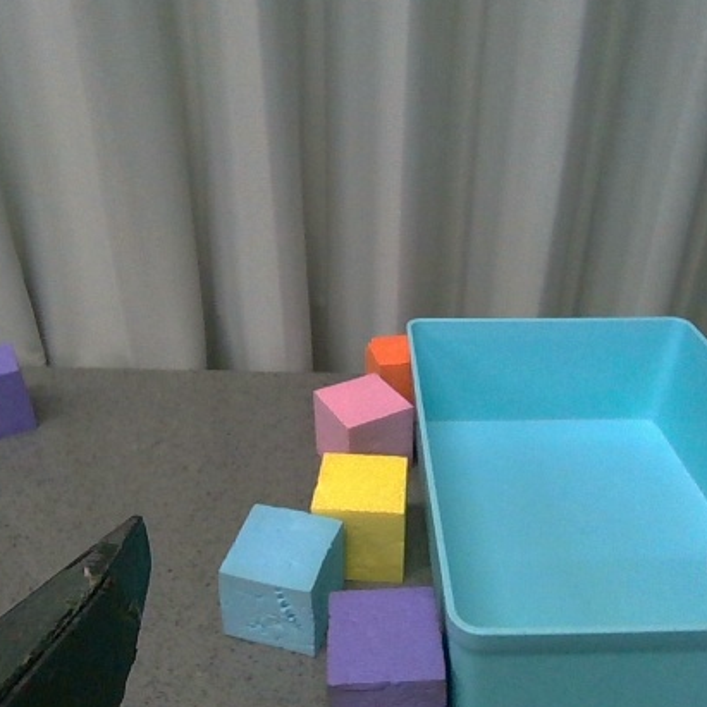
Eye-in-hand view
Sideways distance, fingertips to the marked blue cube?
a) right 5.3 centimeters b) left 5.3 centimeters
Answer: b
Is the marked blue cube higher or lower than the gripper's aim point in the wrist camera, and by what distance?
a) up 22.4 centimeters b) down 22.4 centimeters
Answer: b
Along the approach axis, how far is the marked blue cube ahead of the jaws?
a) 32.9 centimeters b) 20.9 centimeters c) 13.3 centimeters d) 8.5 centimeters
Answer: b
